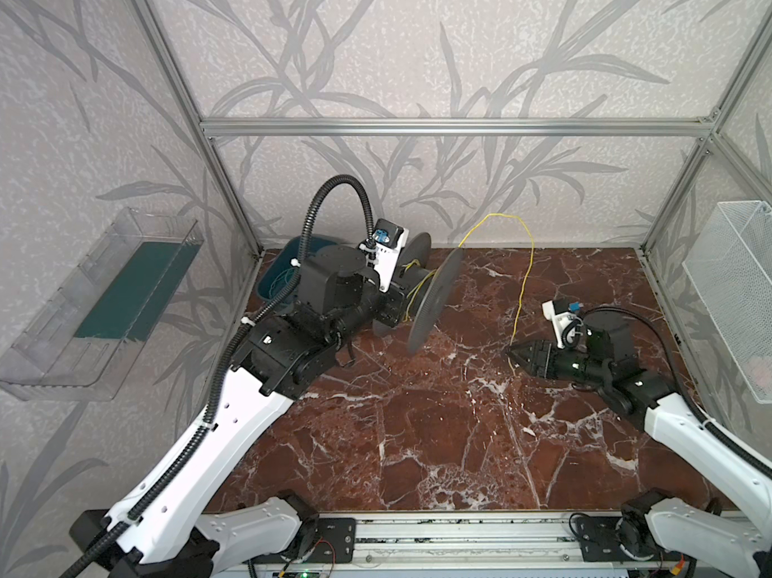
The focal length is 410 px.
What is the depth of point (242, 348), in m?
0.440
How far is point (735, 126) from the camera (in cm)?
93.1
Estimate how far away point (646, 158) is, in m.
1.058
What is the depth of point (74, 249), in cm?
65.6
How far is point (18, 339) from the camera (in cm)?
56.3
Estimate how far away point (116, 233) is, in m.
0.737
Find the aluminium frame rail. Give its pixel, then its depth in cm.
(212, 129), 95.9 cm
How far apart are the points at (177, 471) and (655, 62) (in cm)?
108.2
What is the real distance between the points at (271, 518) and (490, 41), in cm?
94.5
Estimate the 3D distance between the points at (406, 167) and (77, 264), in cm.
70.4
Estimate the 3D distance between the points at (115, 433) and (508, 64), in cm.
104.9
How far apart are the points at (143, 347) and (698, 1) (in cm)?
116.7
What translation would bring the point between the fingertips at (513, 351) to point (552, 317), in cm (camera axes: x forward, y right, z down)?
-5.6, 6.0, -7.0
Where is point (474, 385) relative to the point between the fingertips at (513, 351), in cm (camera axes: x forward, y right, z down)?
15.8, -6.0, 10.6
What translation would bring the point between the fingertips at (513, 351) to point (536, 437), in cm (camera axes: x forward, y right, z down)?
8.0, 6.4, 19.6
